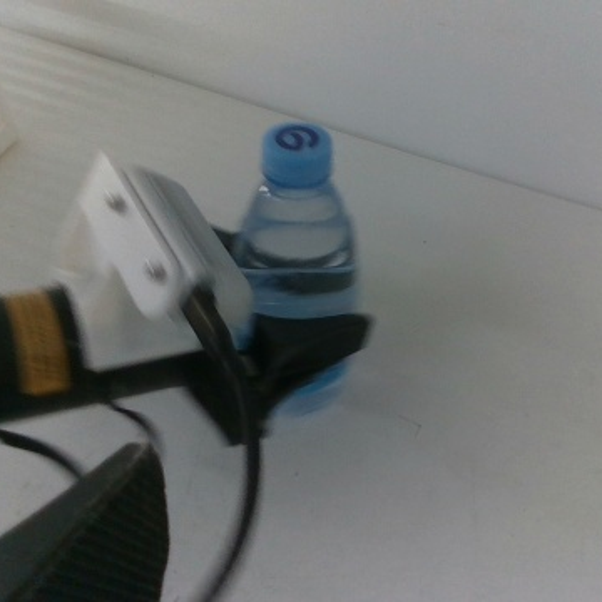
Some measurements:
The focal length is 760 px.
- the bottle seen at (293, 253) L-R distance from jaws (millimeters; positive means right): -35
